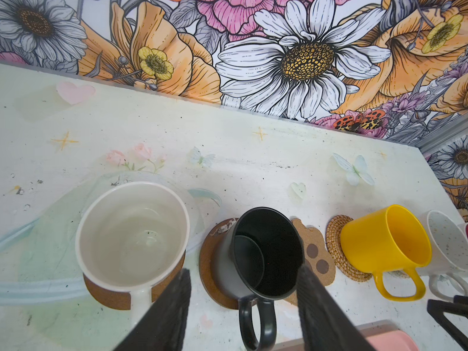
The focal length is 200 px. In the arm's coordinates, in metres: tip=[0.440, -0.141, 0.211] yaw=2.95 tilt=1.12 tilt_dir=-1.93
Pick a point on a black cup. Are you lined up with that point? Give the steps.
Black cup: at (263, 250)
Spot straight below the gripper: (189, 305)
Error right in the image ≈ 0.090 m
Error up in the image ≈ 0.061 m
Image right, in the arm's axes = (cos(yaw), sin(yaw)) = (cos(2.95), sin(2.95)) = (-0.982, 0.190)
Image up, in the arm's axes = (-sin(yaw), cos(yaw)) = (-0.190, -0.982)
Move = error right × image right + error up × image up = 0.090 × (-0.982, 0.190) + 0.061 × (-0.190, -0.982) = (-0.100, -0.043) m
New position = tip + move = (0.440, -0.141) + (-0.100, -0.043) = (0.340, -0.184) m
Distance to move = √((-0.100)² + (-0.043)²) = 0.109 m
Lined up (within 0.02 m)? 0.109 ≥ 0.02, so no
